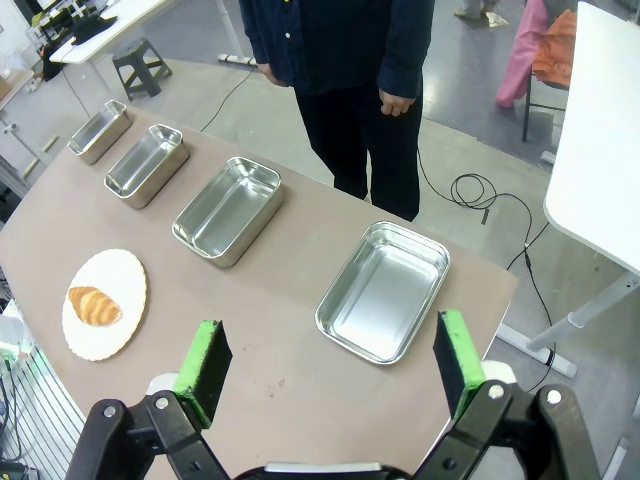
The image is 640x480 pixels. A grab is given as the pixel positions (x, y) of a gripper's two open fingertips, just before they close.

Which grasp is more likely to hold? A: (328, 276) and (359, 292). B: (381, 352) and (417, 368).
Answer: A

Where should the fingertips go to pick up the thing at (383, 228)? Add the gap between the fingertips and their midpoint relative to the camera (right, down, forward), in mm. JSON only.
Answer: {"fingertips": [[337, 265], [363, 277]], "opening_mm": 43, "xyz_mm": [43, 35, 518]}

